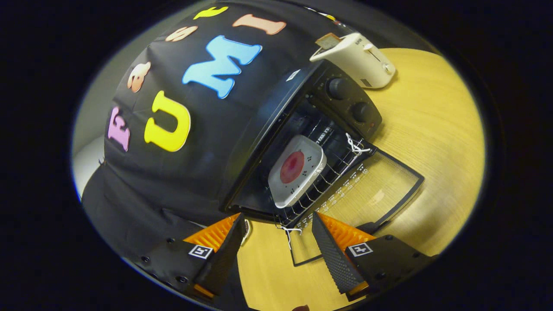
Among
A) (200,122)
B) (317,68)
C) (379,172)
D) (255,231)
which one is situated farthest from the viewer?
(200,122)

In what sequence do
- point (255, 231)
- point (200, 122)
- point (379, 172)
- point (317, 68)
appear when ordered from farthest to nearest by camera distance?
point (200, 122)
point (255, 231)
point (379, 172)
point (317, 68)

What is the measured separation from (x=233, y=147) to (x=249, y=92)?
0.293 meters

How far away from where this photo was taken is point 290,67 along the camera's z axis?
516 millimetres

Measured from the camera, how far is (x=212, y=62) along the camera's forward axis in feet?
1.376

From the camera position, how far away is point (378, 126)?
0.208 meters

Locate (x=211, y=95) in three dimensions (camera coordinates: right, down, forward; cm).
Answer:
(-30.2, -31.1, 49.2)

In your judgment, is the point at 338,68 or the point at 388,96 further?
the point at 388,96

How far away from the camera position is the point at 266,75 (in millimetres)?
511

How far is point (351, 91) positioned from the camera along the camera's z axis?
0.528 ft

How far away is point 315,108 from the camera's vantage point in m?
0.185

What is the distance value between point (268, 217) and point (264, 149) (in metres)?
0.172

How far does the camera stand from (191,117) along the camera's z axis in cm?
50.5

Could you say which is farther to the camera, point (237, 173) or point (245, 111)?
point (245, 111)

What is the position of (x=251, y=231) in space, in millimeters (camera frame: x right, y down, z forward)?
(-99, 289, 407)

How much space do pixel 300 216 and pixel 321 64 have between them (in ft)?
0.977

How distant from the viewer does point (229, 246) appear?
8.3 cm

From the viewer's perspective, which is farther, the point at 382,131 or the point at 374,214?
the point at 382,131

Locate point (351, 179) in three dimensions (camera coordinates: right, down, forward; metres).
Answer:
(0.131, 0.045, 0.233)

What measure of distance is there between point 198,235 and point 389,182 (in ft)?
0.844

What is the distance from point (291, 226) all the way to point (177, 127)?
0.648 metres

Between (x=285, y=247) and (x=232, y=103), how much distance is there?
618 millimetres

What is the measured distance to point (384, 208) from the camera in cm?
15.2
